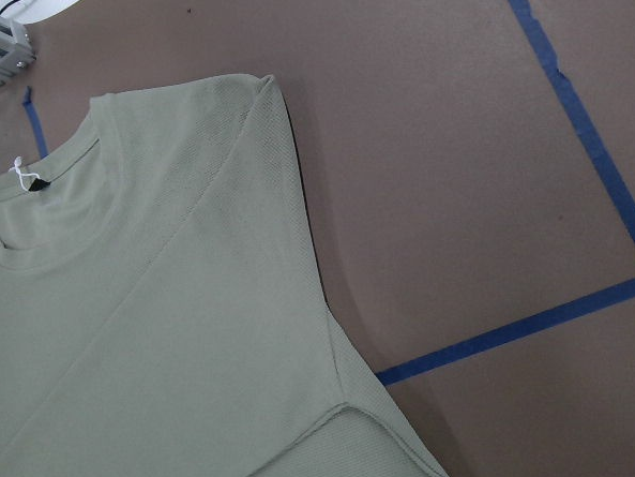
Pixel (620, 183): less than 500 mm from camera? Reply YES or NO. YES.
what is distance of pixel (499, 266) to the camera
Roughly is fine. 305 mm.
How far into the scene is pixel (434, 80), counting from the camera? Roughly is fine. 328 mm.
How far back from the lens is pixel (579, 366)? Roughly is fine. 285 mm.
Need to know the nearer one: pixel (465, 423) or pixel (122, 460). Pixel (465, 423).
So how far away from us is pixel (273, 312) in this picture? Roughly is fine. 355 mm.
